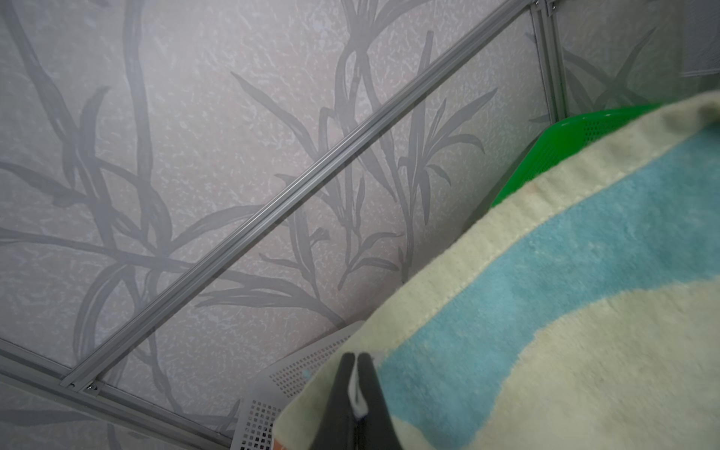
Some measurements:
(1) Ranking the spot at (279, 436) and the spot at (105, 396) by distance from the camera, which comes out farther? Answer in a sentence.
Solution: The spot at (105, 396) is deeper.
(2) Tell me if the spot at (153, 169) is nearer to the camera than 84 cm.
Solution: yes
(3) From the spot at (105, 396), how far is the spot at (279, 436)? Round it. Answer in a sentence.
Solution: I get 64 cm.
